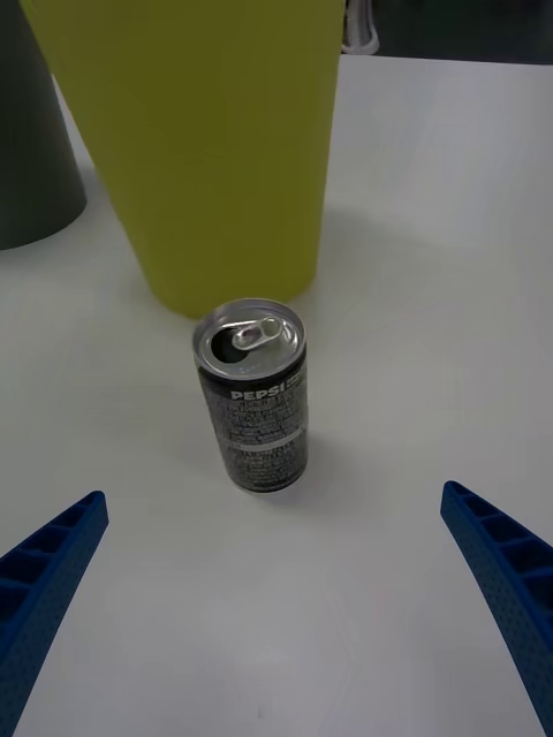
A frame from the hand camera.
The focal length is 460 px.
Prompt: Kindly provide the distance between the can seen at (256, 403) and the green bin seen at (207, 150). Use inches.
Response: 6.2

Prompt: Width across the can, please. Use inches.
Response: 1.9

Prompt: Distance of the green bin from the lens (inches)?
Response: 10.3

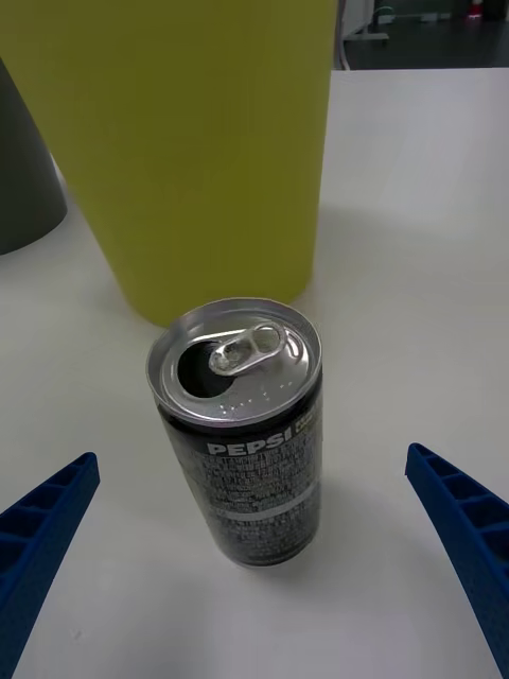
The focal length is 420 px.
Prompt: Kindly provide the distance between the green bin seen at (181, 127) and the can seen at (243, 424). Use inches.
Response: 6.0

Prompt: Distance of the can from the lens (inches)?
Response: 4.3

